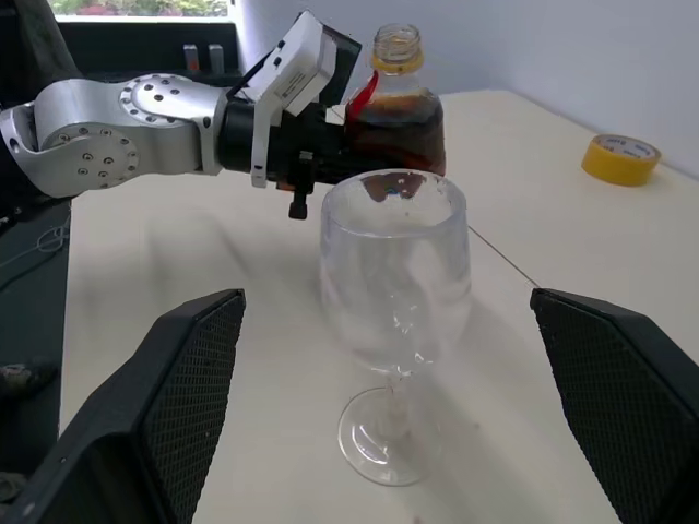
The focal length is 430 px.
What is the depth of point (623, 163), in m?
0.527
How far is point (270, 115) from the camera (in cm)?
26.0
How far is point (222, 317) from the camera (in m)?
0.087
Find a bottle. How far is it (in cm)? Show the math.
Pixel: (394, 119)
Endpoints: (352, 99), (438, 99)
Apparent span = 438 - 352 = 86 px
Actual span ≈ 5.6 cm
Distance from the camera = focal length × actual span / apparent span = 430 × 5.6 / 86 = 28.0 cm
